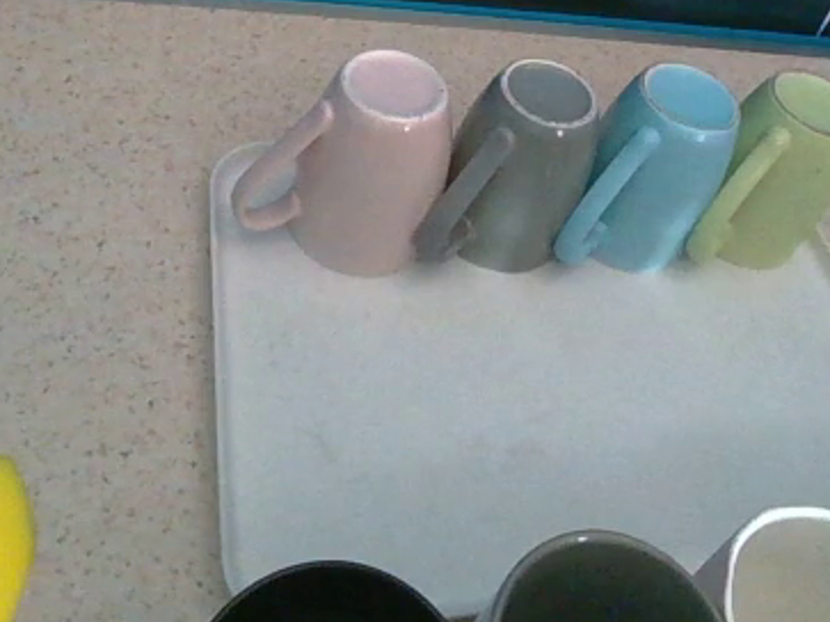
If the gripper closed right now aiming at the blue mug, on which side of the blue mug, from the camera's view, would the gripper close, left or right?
Left

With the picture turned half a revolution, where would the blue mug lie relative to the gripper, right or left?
Left

